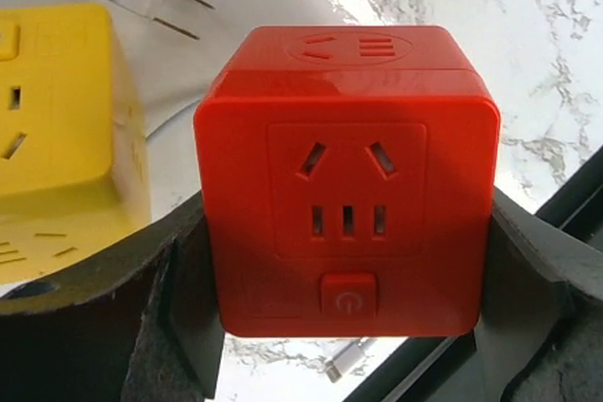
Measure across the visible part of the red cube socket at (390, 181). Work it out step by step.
Real size ≈ 5.7 cm
Edge pixels: (202, 181), (492, 181)
Size in the image = 492 − 202 = 290 px
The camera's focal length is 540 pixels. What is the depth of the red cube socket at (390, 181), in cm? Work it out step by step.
Distance = focal length × real size ÷ size in the image = 540 × 5.7 ÷ 290 = 10.6 cm
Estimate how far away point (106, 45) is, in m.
0.15
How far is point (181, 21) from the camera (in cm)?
20.1
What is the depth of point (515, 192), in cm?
26.8
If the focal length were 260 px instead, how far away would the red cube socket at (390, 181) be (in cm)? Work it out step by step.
Distance = focal length × real size ÷ size in the image = 260 × 5.7 ÷ 290 = 5.1 cm
